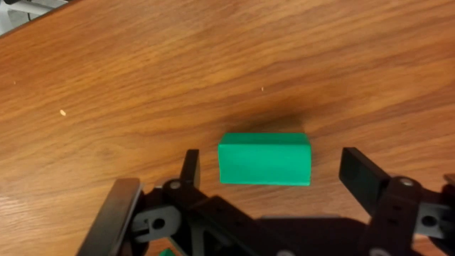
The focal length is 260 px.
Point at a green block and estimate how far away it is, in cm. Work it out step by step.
Position in the image: (264, 163)
Edge pixels: (218, 159), (311, 159)
Apparent span = 311 - 218 = 93 px
True span ≈ 5.9 cm
Distance from the camera = focal length * true span / apparent span = 260 * 5.9 / 93 = 16.5 cm
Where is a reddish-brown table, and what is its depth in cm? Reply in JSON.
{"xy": [142, 71], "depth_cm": 19.9}
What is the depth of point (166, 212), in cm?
11.2
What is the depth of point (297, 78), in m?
0.181
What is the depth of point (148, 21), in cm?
18.7
